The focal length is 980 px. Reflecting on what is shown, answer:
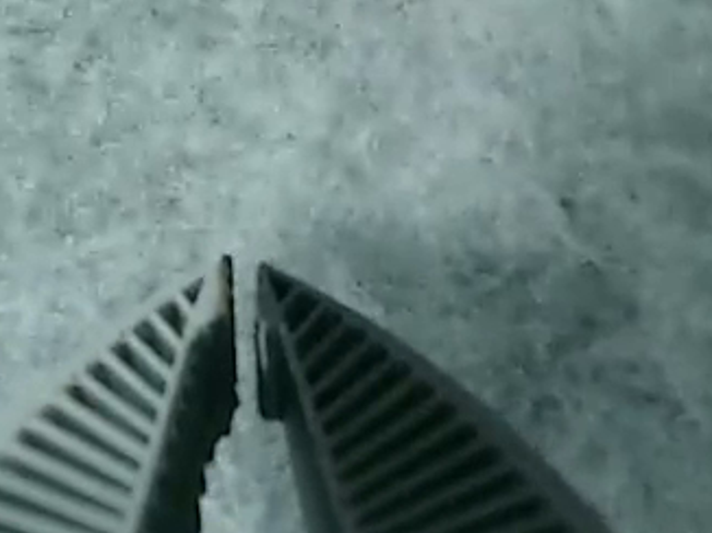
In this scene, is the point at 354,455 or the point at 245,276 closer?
the point at 354,455

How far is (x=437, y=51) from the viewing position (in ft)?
0.48

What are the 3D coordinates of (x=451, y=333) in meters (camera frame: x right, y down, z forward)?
(0.014, 0.010, 0.144)

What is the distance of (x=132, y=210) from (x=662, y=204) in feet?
0.26

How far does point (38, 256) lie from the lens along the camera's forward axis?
146 mm

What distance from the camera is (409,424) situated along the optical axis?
98mm

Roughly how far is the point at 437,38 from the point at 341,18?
1.5cm

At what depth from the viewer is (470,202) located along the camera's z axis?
145 mm

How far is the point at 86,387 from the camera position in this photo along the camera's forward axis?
0.332 feet

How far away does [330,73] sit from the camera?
14.8cm

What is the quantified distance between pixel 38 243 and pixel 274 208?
36 millimetres

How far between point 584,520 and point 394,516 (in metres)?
0.02

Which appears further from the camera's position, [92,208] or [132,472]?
[92,208]

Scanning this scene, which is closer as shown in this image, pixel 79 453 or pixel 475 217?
pixel 79 453

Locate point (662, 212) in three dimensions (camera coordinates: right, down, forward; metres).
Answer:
(0.045, -0.008, 0.144)

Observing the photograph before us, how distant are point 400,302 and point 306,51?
1.61 inches

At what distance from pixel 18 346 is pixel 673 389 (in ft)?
0.31

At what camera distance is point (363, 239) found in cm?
14.5

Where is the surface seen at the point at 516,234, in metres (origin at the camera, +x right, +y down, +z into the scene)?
(0.024, -0.005, 0.145)

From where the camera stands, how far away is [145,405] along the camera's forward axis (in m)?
0.10

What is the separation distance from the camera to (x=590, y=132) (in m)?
0.15
